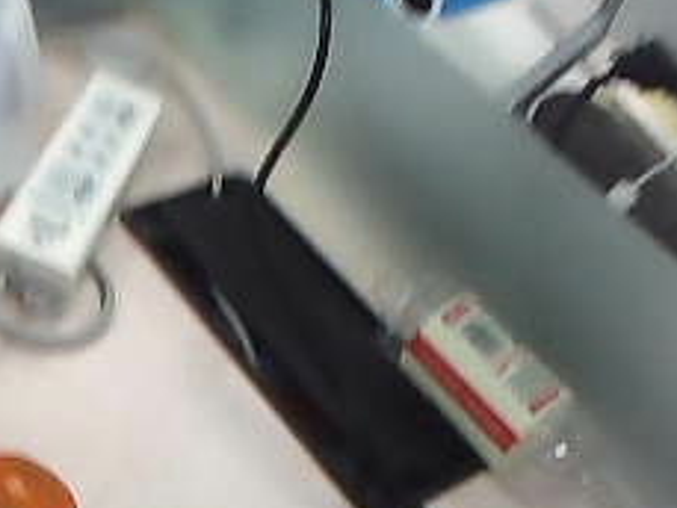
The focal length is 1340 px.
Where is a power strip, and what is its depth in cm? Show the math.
Position in the image: (45, 237)
Opposite edges: (34, 165), (116, 206)
Span in the image = sqrt((116 - 34)^2 + (206 - 165)^2) = 92 px
Actual span: about 5.8 cm
Distance from the camera = focal length * actual span / span in the image = 1340 * 5.8 / 92 = 84.5 cm
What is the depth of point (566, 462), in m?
0.76
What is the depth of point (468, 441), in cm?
79.8
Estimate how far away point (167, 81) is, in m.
1.01
